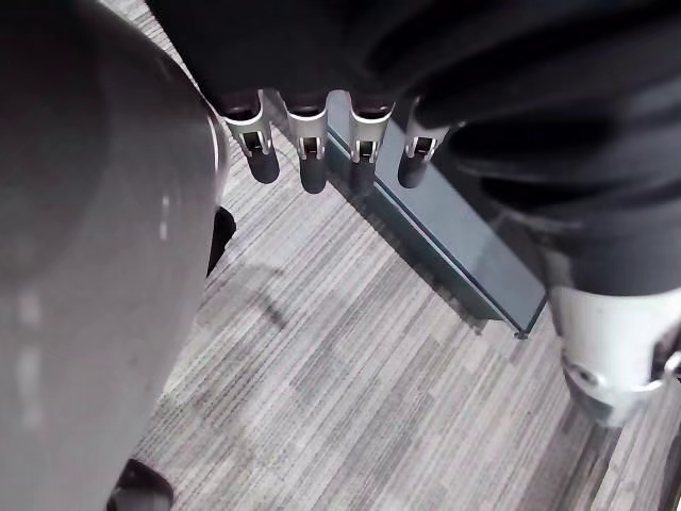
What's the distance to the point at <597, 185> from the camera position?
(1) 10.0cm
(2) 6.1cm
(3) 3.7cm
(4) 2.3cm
(2)
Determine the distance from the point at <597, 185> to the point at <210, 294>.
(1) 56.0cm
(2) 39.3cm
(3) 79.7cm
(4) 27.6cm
(1)
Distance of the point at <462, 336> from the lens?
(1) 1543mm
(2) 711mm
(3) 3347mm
(2)
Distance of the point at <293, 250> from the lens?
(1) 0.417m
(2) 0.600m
(2)
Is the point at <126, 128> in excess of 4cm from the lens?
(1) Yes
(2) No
(1)
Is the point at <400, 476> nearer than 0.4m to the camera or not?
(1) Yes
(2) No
(2)
